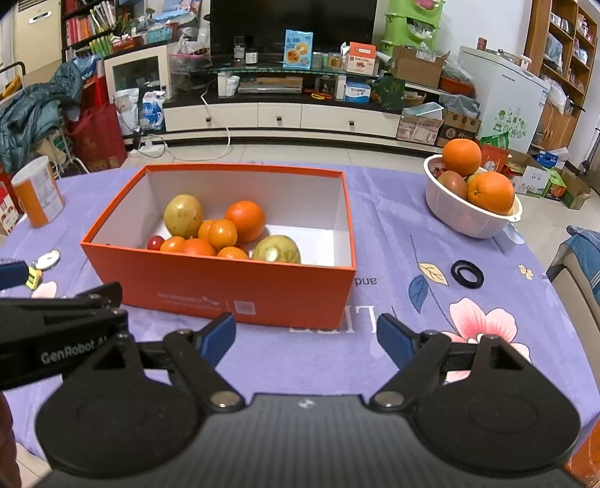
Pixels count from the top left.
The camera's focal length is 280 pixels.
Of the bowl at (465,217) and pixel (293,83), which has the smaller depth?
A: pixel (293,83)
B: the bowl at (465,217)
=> B
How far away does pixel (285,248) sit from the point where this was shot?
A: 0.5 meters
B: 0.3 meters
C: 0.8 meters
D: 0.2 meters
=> B
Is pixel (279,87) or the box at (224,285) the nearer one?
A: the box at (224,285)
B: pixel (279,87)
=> A
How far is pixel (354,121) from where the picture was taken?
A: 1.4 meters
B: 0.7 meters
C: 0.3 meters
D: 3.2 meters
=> A
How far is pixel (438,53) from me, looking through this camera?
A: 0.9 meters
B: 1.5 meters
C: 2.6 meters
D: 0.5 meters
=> B
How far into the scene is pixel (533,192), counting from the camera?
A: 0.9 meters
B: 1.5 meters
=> B
